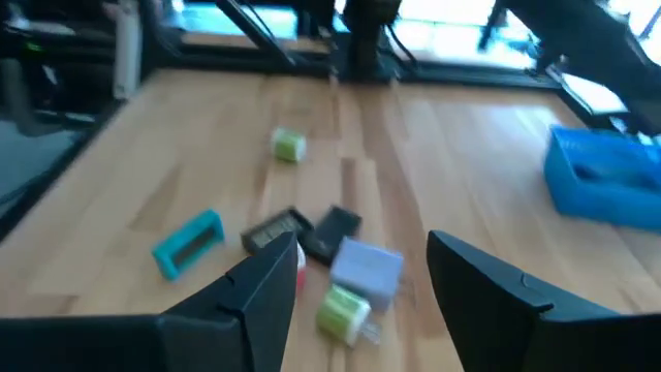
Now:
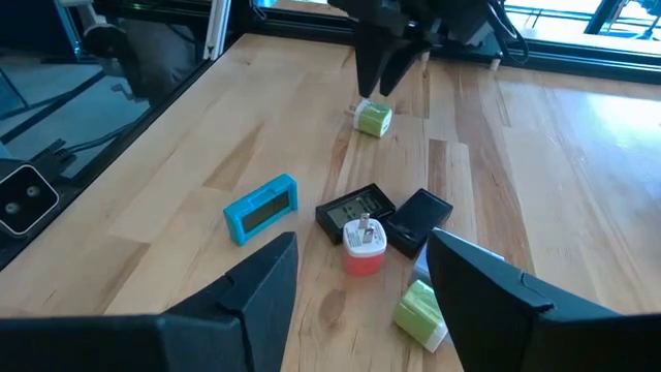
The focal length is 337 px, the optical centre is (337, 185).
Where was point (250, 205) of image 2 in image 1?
[178, 242]
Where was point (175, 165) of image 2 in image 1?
[96, 212]
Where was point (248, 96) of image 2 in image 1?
[167, 134]
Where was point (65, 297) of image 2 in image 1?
out of view
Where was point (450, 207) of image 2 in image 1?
[360, 218]
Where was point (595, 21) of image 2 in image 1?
[486, 31]
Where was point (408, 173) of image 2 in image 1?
[323, 192]
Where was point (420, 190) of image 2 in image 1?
[334, 207]
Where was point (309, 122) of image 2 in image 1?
[229, 154]
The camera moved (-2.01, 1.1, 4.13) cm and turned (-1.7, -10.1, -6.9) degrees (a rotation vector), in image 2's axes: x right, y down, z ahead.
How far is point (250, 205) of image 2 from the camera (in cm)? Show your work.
In image 1: (178, 242)
Lens distortion: small
Corrected for the turn = (178, 242) rotated by (1.7, 10.1, 6.9) degrees = (241, 214)
Disparity in x = 241 - 250 = -9 px, too small to triangulate
Estimated depth: about 26.3 cm
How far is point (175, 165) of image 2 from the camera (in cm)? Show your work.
In image 1: (96, 212)
Lens distortion: small
Corrected for the turn = (96, 212) rotated by (1.7, 10.1, 6.9) degrees = (176, 177)
Disparity in y = 177 - 165 = 12 px
Pixels from centre = 177 - 185 = -8 px
Depth = (focal length * move down - pixels from centre * move ahead) / disparity = (337 * 1.1 - (-8) * 4.13) / 12 = (370.7 - (-33.04)) / 12 = 403.74 / 12 = 33.6 cm
